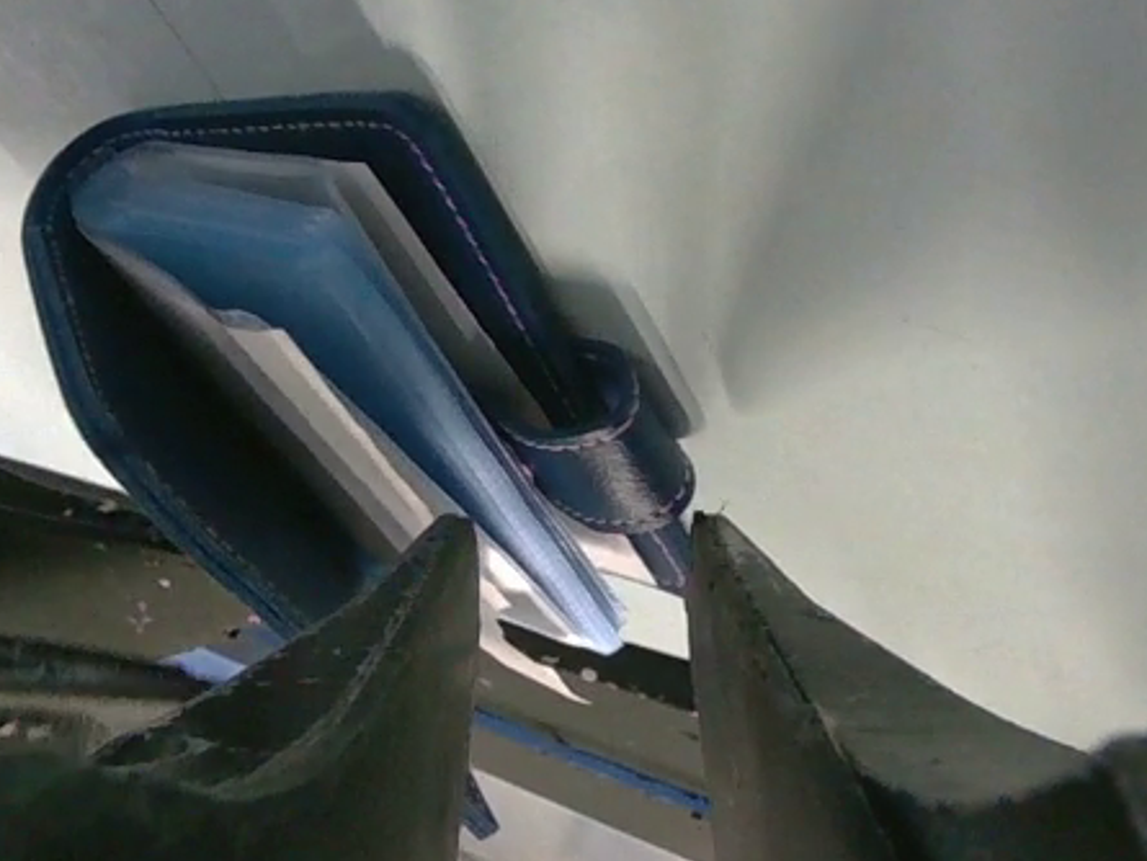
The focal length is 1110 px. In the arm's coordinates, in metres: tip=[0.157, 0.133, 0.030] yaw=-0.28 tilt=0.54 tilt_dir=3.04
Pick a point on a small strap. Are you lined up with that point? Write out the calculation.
Small strap: pixel (612, 467)
Where the gripper would land: (614, 480)
Error right in the picture ≈ -0.001 m
Error up in the picture ≈ 0.002 m
Picture right, in the arm's axes = (cos(yaw), sin(yaw)) = (cos(-0.28), sin(-0.28)) = (0.961, -0.276)
Picture up, in the arm's axes = (-sin(yaw), cos(yaw)) = (0.276, 0.961)
Move = error right * picture right + error up * picture up = -0.001 * (0.961, -0.276) + 0.002 * (0.276, 0.961) = (0.000, 0.002) m
Goal = tip + move = (0.157, 0.133) + (0.000, 0.002) = (0.157, 0.135) m
Distance to move = sqrt(0.000^2 + 0.002^2) = 0.002 m
Lined up (within 0.02 m)? 0.002 < 0.02, so yes
